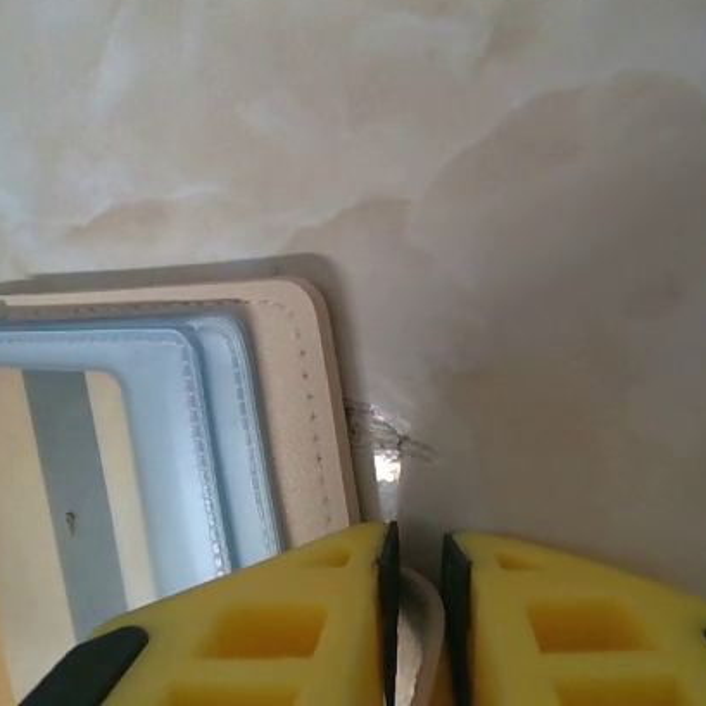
In the wrist image, what vertical offset does the holder seen at x=296, y=394 have from the end effector's pointing axis? (Unit: cm) Leave out the unit. Positive means down.
-2.2

how far from the striped card seen at x=28, y=518 are the gripper tips right now
(Unit: cm) Leave out the unit.
7.1

What distance is the holder seen at x=296, y=394 from the camera at? (Unit: cm) Leave out the unit.
9.0

The holder seen at x=296, y=394, left of the hand or right of it?
left

